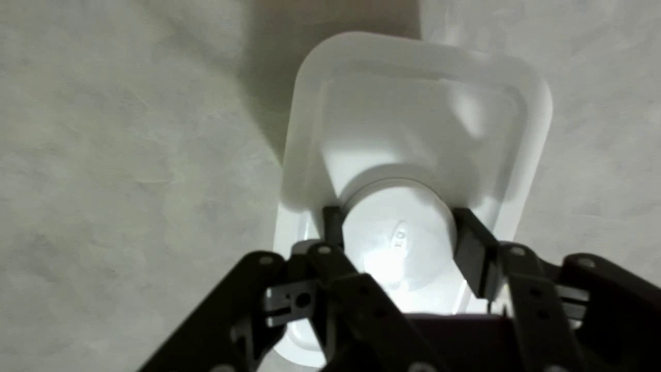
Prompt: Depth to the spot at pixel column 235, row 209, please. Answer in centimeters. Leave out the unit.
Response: 35.3

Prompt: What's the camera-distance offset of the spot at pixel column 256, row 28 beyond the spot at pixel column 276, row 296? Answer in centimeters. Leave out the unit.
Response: 18.5

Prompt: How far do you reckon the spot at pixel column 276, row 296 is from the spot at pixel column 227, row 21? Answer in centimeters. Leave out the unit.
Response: 25.3

